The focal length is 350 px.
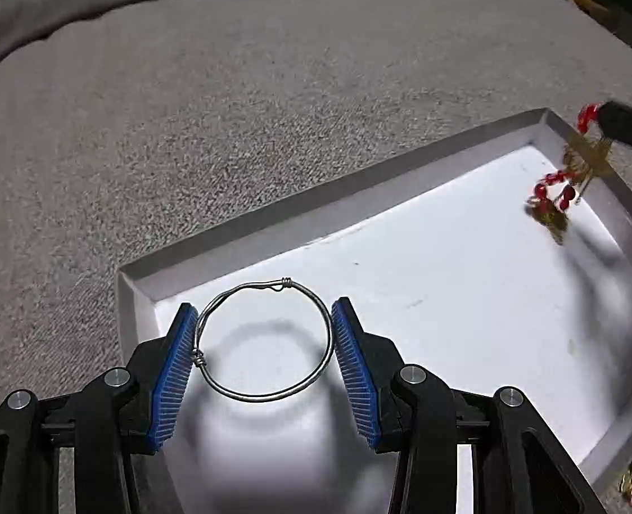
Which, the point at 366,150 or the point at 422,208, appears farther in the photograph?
the point at 366,150

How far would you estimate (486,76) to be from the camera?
0.891 ft

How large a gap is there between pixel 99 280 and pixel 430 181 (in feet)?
0.65

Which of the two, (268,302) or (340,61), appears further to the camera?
(340,61)

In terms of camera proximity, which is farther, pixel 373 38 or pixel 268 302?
pixel 373 38

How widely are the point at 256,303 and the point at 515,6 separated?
621 millimetres

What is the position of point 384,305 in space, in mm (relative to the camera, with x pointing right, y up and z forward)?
(34, -24, 167)

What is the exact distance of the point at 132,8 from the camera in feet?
1.21

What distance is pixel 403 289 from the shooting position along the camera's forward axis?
0.17 metres

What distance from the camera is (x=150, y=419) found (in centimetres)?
6.6

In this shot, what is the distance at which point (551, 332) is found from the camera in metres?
0.15

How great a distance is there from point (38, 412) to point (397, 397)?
8.8cm

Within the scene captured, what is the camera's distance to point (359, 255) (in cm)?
17.9

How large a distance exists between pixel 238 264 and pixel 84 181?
142 mm

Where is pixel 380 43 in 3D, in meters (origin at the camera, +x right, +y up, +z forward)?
(0.072, 0.210, 0.296)

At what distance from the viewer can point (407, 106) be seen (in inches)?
9.57

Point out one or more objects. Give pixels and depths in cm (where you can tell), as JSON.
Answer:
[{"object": "thin silver wire bangle", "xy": [317, 361]}, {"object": "necklace", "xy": [553, 197]}, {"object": "grey bedspread", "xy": [211, 106], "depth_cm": 24.2}, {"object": "shallow white tray", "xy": [520, 303], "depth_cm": 16.4}]

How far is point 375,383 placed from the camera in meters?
0.08
